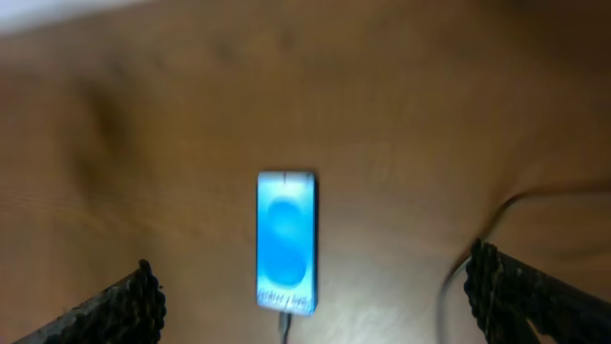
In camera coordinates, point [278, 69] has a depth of 0.374 m.
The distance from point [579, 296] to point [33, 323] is 0.758 m.
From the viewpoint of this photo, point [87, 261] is 0.496 m away.
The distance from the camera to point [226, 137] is 0.400 m.
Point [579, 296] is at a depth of 0.062 m.
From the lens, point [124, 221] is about 0.465 m away.
